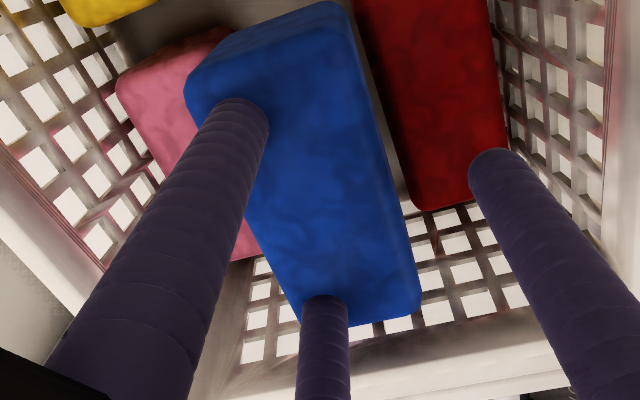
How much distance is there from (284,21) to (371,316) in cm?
10.7

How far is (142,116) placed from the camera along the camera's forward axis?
18.5 centimetres

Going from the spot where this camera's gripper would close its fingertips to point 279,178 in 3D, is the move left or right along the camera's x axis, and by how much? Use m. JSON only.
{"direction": "left", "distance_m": 0.023}

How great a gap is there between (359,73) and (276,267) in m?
0.071

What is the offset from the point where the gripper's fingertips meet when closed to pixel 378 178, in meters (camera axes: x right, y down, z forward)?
(0.007, -0.006, -0.013)

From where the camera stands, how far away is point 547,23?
15.1 cm

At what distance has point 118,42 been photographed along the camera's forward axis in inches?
8.37

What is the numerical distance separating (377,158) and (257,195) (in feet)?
0.125

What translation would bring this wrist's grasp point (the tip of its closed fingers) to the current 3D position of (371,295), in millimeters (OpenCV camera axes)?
(8, 35, 11)

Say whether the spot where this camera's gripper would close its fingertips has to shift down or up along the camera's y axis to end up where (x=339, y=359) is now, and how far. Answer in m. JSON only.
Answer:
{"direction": "down", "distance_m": 0.050}

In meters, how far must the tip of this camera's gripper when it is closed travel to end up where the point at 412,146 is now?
0.063

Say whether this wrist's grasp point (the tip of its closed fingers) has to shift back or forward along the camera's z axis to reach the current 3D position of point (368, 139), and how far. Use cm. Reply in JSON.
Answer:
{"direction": "back", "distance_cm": 2.0}

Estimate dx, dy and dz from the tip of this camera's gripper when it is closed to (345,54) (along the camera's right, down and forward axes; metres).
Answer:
(-0.004, -0.037, -0.032)

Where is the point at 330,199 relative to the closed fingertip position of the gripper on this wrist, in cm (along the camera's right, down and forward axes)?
(-0.8, 0.0, -1.1)

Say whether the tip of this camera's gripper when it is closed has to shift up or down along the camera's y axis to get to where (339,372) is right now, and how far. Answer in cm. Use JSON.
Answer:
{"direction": "down", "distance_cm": 5.2}

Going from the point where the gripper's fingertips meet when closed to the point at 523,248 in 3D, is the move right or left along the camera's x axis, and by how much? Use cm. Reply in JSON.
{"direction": "right", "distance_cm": 3.3}

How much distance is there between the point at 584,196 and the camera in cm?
16.5

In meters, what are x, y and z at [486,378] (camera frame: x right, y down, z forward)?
(0.151, 0.162, 0.384)

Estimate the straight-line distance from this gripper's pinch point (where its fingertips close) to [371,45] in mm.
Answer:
68

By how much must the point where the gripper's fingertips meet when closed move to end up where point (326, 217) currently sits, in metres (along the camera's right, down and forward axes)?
(-0.009, 0.006, -0.007)
